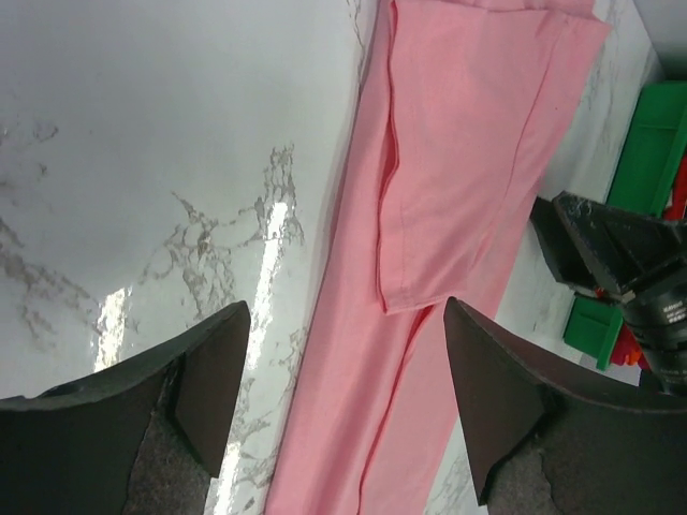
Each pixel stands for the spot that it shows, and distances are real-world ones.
How much is the distance from the point at <644, 303> to the point at <476, 285>? A rough figure will do. 12 cm
Between the point at <244, 477> and the point at <476, 285>, which is nearer the lens? the point at <244, 477>
Estimate how far from the lens the point at <414, 164> is. A rough figure will do. 24 cm
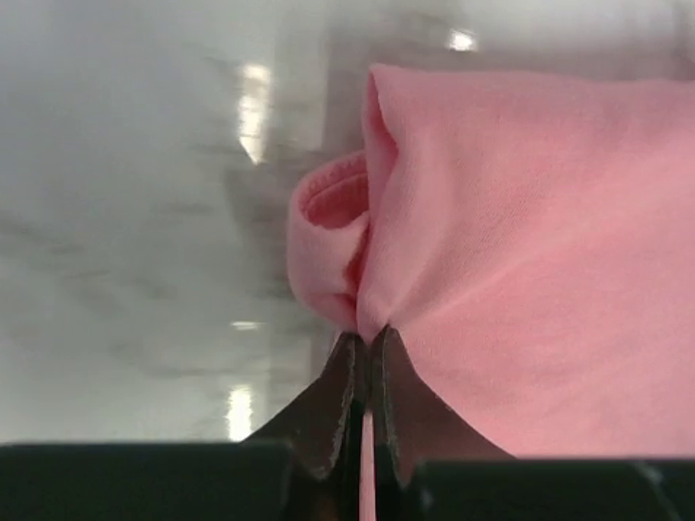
How much is the distance from the point at <549, 82> to the point at <247, 461>? A rough figure will do. 13 cm
Between the point at <678, 383> and the point at <247, 461>, which is nearer the lens? the point at <247, 461>
Estimate how far from the lens the point at <28, 219> is. A rough figure will do. 11 cm
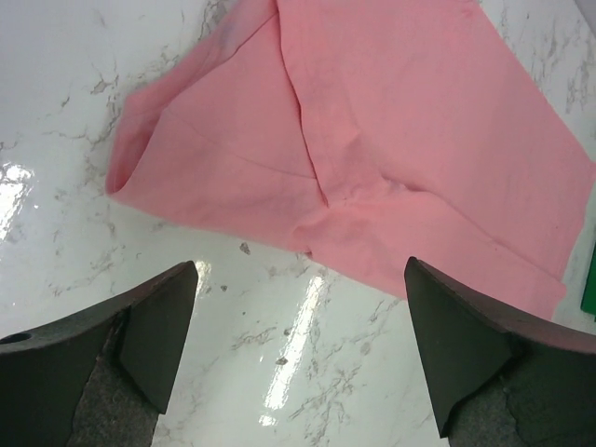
How much is the distance from the point at <476, 417> to the point at <449, 188>? A rough figure will do. 34 cm
Between the point at <548, 99> and the point at <449, 188>, which is nearer the lens? the point at <449, 188>
Estimate how far from the lens the point at <272, 162> is. A rough figure will do. 29 cm
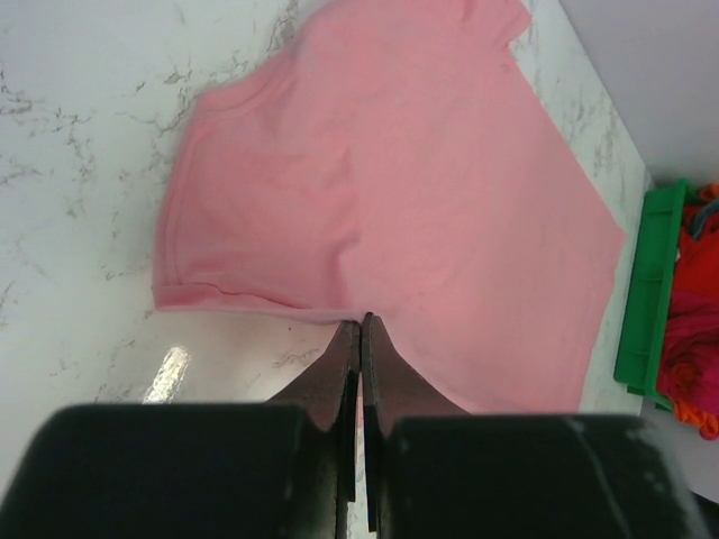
How much is the distance from the point at <46, 302> to the point at <45, 97>? A rough figure will do. 11 cm
Between the point at <274, 220> and the point at <45, 97>, which is nearer the lens? the point at <45, 97>
Estimate how far from the lens the point at <318, 180> is. A rough figure will do. 34 cm
